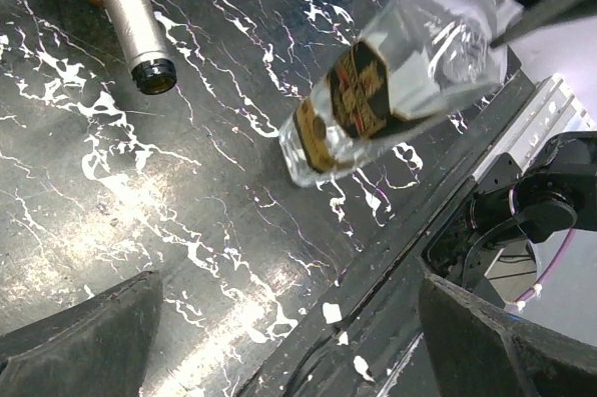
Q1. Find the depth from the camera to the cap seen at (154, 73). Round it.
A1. Approximately 27 cm.

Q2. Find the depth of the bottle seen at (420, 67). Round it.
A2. Approximately 23 cm.

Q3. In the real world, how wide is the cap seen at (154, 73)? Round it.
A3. 3 cm wide.

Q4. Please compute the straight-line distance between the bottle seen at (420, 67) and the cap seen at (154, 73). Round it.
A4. Estimated: 16 cm.

